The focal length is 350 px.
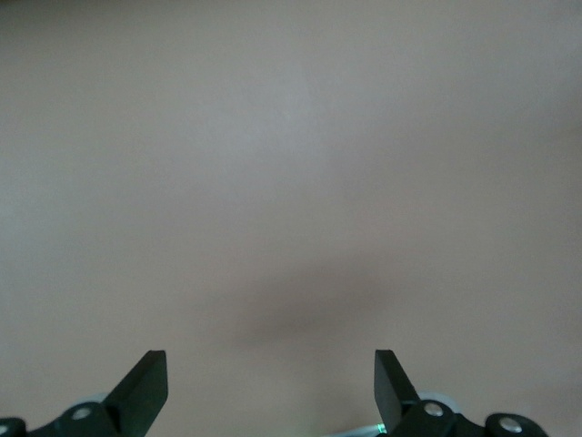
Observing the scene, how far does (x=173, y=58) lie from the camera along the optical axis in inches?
23.07

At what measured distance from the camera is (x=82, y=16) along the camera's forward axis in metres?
0.578

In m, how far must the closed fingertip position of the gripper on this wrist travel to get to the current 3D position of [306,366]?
0.522

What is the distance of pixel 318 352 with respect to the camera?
2.104 feet

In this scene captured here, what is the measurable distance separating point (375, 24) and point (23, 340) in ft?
2.743

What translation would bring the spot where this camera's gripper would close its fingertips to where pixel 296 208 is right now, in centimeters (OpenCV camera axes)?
(1.6, -8.7, 44.9)

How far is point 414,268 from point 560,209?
274 millimetres

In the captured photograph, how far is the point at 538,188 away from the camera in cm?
60.7

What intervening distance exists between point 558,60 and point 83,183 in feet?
2.736

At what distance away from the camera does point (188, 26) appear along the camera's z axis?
22.85 inches

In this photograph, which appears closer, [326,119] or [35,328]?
[326,119]

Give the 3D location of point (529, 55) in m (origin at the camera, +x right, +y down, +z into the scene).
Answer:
(0.394, -0.278, 0.583)

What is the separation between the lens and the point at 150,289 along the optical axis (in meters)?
0.630

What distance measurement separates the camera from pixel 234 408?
2.145 ft

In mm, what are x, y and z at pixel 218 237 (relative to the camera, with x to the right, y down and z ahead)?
(-132, 26, 619)

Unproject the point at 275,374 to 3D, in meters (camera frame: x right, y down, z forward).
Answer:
(-0.034, 0.280, 0.646)

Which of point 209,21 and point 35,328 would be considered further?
point 35,328

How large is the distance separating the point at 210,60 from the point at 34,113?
1.036ft

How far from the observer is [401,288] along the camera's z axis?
0.627 metres

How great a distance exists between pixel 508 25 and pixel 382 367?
66.5cm

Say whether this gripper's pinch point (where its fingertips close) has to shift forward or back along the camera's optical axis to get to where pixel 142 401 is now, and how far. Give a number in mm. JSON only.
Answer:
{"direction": "back", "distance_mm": 37}

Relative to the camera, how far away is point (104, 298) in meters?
0.631

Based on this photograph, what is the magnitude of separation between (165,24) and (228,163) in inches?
9.87

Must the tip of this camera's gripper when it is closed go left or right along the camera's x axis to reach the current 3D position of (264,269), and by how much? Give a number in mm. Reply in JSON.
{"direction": "left", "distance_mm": 42}
